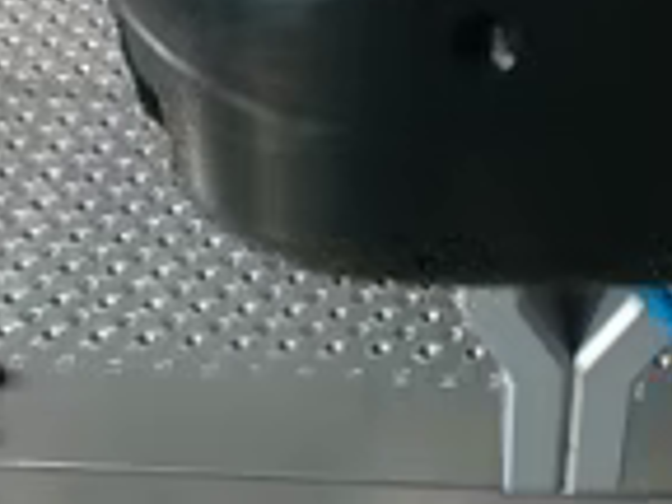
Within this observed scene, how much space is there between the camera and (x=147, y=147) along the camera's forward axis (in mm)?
698

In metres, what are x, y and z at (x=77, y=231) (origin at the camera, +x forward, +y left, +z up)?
(0.657, 0.116, 0.009)

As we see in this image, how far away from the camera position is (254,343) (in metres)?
0.606

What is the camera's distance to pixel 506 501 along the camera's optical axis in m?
0.542

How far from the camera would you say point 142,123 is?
0.712 metres

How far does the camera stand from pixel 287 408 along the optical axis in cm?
57.8

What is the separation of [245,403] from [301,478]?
0.045 meters

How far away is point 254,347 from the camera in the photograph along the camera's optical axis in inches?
23.73

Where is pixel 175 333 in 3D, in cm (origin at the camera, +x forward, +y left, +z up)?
(61.0, 6.8, -3.5)

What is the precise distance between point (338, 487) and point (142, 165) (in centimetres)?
21.3

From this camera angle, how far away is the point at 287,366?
595 mm

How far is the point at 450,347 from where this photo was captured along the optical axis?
60.1 cm

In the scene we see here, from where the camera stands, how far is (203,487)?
1.806 feet

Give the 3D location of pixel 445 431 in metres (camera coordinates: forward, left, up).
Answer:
(0.568, -0.044, -0.073)
